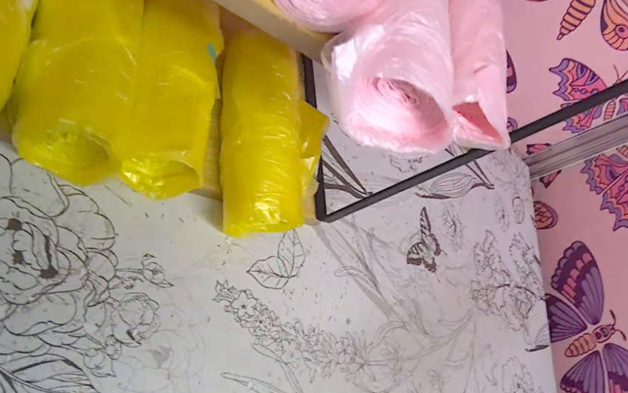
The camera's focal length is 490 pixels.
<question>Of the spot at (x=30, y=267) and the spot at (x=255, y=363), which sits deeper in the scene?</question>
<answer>The spot at (x=255, y=363).</answer>
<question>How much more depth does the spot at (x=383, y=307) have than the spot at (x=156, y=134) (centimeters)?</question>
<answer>17.2 cm.</answer>
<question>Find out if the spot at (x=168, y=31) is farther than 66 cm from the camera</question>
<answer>No.</answer>
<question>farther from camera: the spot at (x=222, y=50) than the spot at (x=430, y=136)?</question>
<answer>Yes.</answer>
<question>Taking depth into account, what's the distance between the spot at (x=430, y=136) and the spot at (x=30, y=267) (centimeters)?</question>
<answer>22.4 cm.</answer>
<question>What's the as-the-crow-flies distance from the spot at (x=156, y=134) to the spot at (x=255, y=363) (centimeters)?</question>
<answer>16.4 cm.</answer>
